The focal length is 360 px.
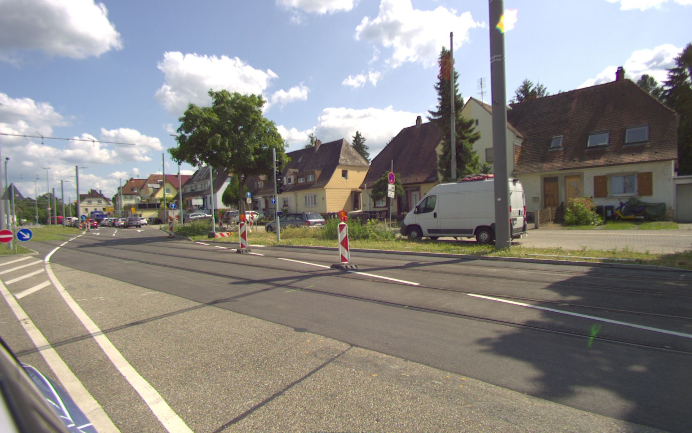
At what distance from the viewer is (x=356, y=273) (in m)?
9.41

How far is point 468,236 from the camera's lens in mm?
13956

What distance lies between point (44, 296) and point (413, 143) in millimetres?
32044

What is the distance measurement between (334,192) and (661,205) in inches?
1098

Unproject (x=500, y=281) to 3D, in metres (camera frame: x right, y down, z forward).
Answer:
(3.35, 1.35, 7.56)

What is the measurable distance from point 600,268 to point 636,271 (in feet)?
2.16

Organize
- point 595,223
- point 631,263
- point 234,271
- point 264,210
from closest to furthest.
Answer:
point 631,263
point 234,271
point 595,223
point 264,210

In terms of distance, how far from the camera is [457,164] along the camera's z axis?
76.1 feet

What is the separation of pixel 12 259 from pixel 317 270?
1484 centimetres

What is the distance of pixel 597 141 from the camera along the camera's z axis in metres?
26.8

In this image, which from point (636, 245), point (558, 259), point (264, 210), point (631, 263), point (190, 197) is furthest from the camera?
point (190, 197)

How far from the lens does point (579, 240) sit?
14618 millimetres

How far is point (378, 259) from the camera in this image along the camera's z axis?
38.6ft

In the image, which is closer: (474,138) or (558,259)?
(558,259)

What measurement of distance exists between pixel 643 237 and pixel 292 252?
14213 mm

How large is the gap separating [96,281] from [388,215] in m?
26.9

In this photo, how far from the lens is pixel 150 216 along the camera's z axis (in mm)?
79517

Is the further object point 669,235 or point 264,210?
point 264,210

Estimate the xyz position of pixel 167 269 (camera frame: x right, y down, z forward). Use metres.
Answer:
(-5.64, 1.71, 11.68)

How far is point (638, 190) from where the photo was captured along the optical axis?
21336 millimetres

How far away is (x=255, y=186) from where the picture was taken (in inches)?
2064

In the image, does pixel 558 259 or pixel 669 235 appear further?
pixel 669 235

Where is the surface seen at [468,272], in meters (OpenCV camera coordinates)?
(3.07, 1.35, 8.66)
